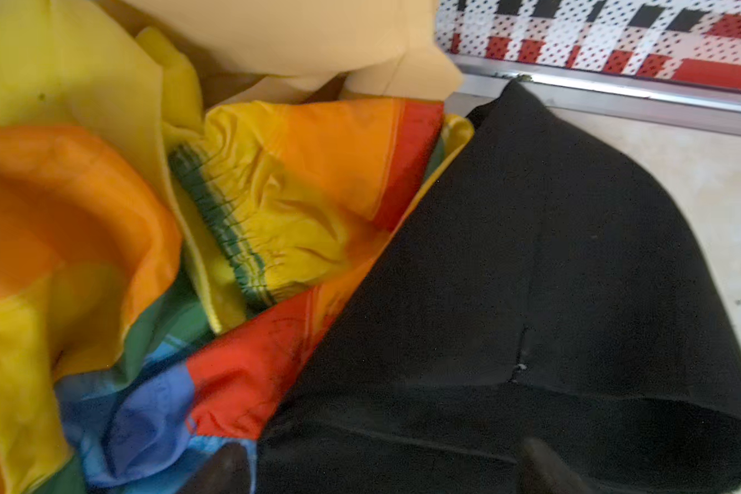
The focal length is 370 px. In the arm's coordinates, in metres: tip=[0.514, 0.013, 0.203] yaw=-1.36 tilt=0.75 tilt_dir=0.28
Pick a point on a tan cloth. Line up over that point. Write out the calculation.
Tan cloth: at (294, 3)
Where the gripper would land: (386, 431)
Gap right in the image ≈ -0.039 m
Gap up in the image ≈ 0.171 m
Image right, in the arm's axes = (cos(yaw), sin(yaw)) = (cos(-1.36), sin(-1.36)) = (0.209, -0.978)
Image up, in the arm's axes = (-sin(yaw), cos(yaw)) = (0.978, 0.209)
Move = gap right · image right + gap up · image up = -0.039 · (0.209, -0.978) + 0.171 · (0.978, 0.209) = (0.159, 0.074) m
Goal = tip + move = (0.514, 0.013) + (0.159, 0.074) = (0.673, 0.087) m
Distance to move = √(0.159² + 0.074²) = 0.175 m
Lined up already (within 0.02 m)? 0.175 ≥ 0.02, so no
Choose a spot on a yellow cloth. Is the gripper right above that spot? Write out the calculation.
Yellow cloth: at (16, 54)
Where the gripper would land: (386, 431)
Gap right in the image ≈ -0.145 m
Gap up in the image ≈ 0.136 m
Image right, in the arm's axes = (cos(yaw), sin(yaw)) = (cos(-1.36), sin(-1.36)) = (0.209, -0.978)
Image up, in the arm's axes = (-sin(yaw), cos(yaw)) = (0.978, 0.209)
Move = gap right · image right + gap up · image up = -0.145 · (0.209, -0.978) + 0.136 · (0.978, 0.209) = (0.103, 0.170) m
Goal = tip + move = (0.514, 0.013) + (0.103, 0.170) = (0.617, 0.183) m
Distance to move = √(0.103² + 0.170²) = 0.199 m
Lined up (within 0.02 m)? 0.199 ≥ 0.02, so no
